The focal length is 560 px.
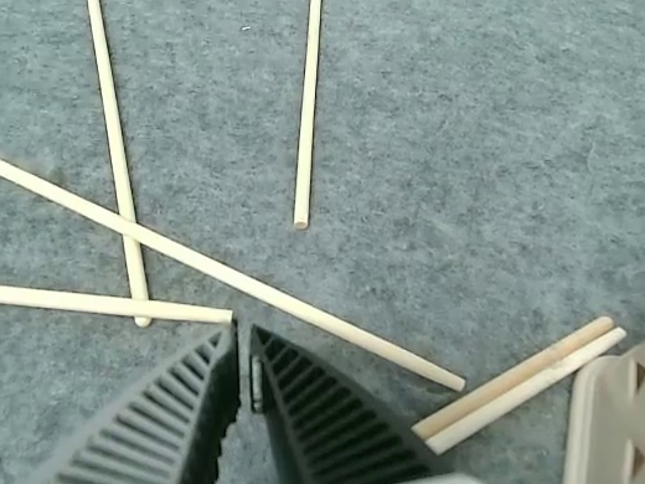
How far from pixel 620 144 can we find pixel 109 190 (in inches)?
9.15

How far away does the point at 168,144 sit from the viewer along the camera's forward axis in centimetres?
22.8

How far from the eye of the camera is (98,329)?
181 millimetres

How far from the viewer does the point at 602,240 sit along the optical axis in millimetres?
239

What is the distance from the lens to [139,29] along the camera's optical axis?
0.859 ft

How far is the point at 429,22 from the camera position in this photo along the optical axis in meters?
0.302

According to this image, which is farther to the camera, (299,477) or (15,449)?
(15,449)

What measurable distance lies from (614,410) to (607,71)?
0.198m

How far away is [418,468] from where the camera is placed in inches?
3.28

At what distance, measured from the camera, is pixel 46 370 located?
0.172m

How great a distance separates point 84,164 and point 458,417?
0.542 ft

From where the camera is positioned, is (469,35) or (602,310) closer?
(602,310)

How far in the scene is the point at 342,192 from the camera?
0.754 feet

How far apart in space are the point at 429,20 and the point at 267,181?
0.145 meters

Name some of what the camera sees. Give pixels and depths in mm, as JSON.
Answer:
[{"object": "basket", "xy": [635, 442], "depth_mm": 163}]

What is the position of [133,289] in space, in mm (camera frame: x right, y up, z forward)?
(-65, -16, 190)

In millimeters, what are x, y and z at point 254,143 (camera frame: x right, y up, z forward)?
(-29, 42, 236)

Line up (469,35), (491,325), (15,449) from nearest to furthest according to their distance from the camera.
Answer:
(15,449) → (491,325) → (469,35)
